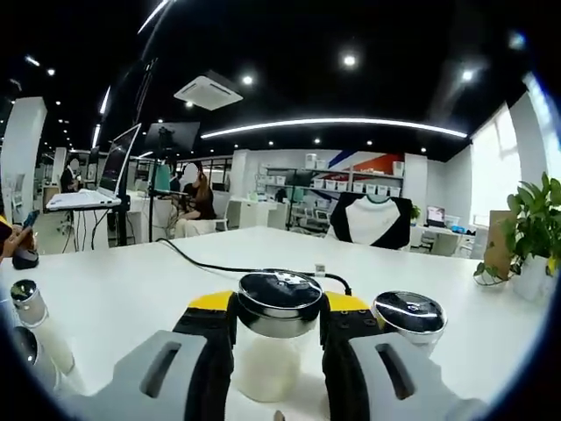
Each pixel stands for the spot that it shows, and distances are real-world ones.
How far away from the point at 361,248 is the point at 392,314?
73.1 centimetres

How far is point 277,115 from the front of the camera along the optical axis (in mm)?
4003

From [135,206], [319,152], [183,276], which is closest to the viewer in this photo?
[183,276]

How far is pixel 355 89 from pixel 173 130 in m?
2.889

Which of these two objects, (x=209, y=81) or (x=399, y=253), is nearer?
(x=399, y=253)

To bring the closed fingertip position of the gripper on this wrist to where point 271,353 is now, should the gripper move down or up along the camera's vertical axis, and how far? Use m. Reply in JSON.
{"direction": "down", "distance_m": 0.110}

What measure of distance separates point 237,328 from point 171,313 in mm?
100

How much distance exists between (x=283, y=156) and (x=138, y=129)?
18.044 ft

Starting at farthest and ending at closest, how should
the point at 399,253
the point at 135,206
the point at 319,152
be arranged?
1. the point at 319,152
2. the point at 135,206
3. the point at 399,253

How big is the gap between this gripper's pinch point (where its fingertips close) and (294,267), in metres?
0.348

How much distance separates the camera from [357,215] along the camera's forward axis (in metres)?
0.963

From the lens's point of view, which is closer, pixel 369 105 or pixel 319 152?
pixel 369 105

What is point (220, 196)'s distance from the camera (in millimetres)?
2215

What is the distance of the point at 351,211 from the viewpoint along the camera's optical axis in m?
0.994

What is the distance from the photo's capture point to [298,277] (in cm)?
12.9

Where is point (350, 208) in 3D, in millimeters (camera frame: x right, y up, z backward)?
(408, 12, -1005)

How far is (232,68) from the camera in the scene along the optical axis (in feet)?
7.428

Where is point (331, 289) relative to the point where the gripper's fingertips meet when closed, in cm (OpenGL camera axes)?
(9.7, -10.6, -21.5)

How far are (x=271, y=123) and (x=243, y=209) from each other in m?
2.010

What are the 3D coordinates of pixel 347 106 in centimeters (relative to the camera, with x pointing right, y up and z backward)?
(139.7, 210.9, -315.2)

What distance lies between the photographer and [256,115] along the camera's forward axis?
159.03 inches

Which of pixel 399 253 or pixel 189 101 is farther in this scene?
pixel 189 101

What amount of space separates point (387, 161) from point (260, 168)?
3.871 m

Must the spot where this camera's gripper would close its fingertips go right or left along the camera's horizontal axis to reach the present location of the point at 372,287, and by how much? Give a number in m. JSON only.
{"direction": "right", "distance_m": 0.203}

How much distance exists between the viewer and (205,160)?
555.5 cm

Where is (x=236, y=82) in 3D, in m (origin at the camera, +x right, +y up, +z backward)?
(-0.757, 2.289, -2.664)

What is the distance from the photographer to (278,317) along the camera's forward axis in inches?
3.55
